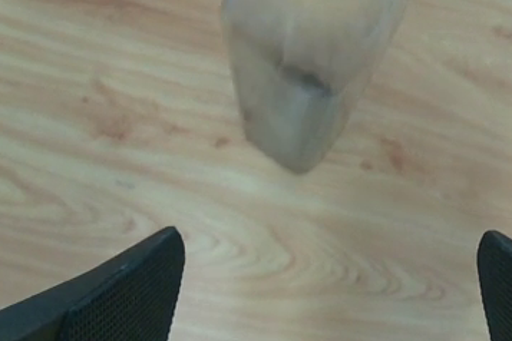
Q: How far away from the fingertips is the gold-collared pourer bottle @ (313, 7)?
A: Around 0.072 metres to the gold-collared pourer bottle @ (313, 7).
